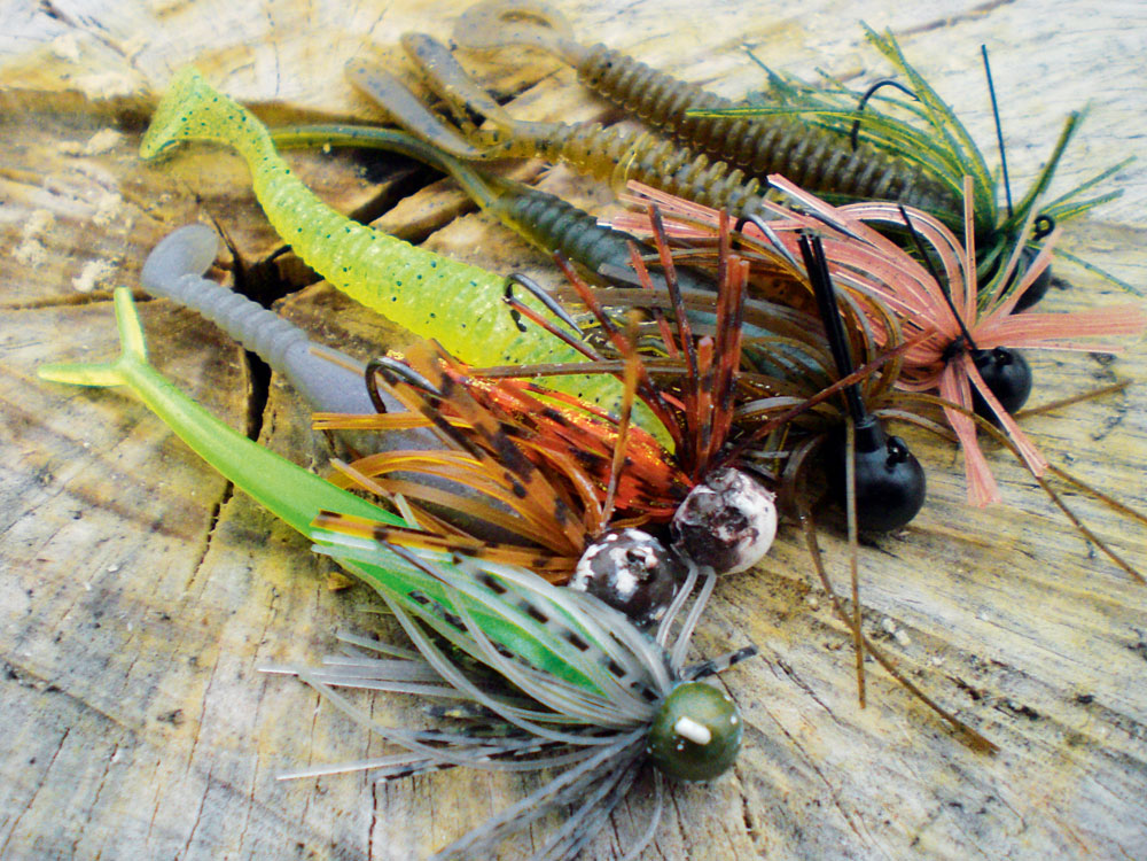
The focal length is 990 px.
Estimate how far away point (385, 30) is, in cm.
17.9
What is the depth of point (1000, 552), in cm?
11.0
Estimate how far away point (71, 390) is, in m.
0.13
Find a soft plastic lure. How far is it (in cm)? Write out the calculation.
Pixel: (555, 219)
Edge pixels: (285, 128), (817, 353)
Apparent size = √((817 - 285)² + (353 - 128)²) = 578 px
Actual size ≈ 8.5 cm
Depth = focal length × actual size / apparent size = 990 × 8.5 / 578 = 14.6 cm
